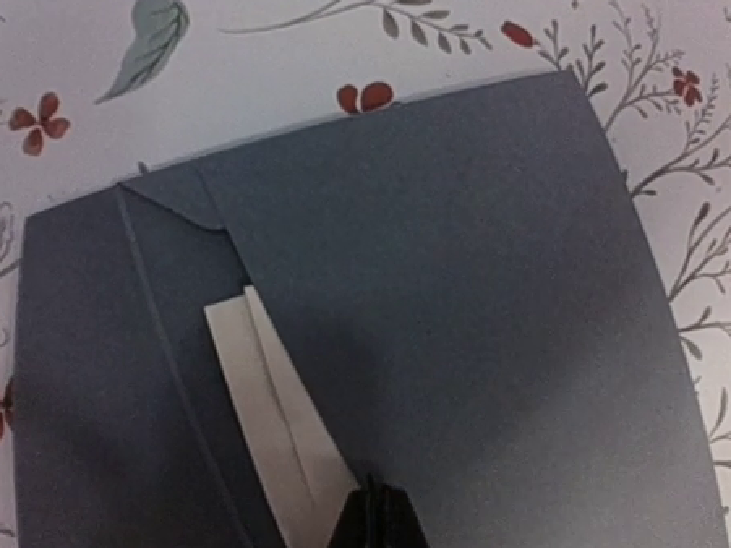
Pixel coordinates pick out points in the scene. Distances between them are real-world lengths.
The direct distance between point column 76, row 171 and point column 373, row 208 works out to 6 centimetres.
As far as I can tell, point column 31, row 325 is 9 centimetres from the camera.
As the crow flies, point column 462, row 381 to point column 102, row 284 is 7 centimetres.
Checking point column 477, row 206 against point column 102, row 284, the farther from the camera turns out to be point column 477, row 206.
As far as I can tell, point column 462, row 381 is 11 centimetres from the camera.
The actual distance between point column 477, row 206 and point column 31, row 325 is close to 9 centimetres.
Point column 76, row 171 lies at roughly 9 centimetres from the camera.
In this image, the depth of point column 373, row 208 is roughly 11 centimetres.
